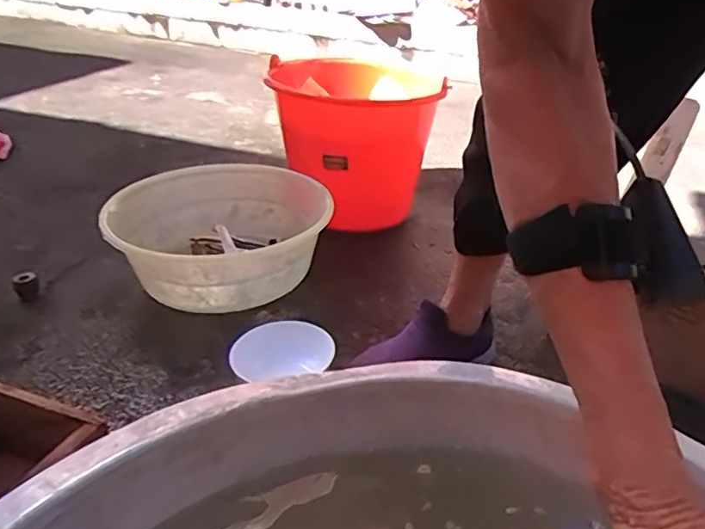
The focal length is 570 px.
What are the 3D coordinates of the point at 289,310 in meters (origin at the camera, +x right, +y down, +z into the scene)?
(-0.085, 0.065, 0.866)

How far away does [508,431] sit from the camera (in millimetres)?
461

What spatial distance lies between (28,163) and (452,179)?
96.6cm

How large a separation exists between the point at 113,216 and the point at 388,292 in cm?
44.3

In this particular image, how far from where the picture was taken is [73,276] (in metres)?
0.959

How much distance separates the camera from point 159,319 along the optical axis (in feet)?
2.823

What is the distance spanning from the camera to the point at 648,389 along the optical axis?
9.82 inches

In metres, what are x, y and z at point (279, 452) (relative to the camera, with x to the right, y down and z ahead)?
(-0.052, 0.141, 0.463)

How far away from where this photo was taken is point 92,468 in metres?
0.406

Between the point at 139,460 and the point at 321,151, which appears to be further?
the point at 321,151

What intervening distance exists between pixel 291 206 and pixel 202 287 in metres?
0.318

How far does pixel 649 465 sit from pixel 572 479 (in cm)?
23.1

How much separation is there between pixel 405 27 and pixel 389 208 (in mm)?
1589

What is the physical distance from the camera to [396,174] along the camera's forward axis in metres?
1.037

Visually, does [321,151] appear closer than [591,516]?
No

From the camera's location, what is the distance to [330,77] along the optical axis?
1130 millimetres

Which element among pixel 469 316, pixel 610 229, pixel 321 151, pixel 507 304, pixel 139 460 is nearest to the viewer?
pixel 610 229

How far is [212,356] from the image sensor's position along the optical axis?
2.629ft

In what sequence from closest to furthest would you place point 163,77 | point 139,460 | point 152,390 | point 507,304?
point 139,460 < point 152,390 < point 507,304 < point 163,77

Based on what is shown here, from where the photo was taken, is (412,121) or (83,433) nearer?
(83,433)

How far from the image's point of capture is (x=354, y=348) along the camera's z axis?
0.835m

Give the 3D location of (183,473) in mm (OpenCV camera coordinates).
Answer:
(-113, 143, 435)

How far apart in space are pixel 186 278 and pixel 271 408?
0.394 meters
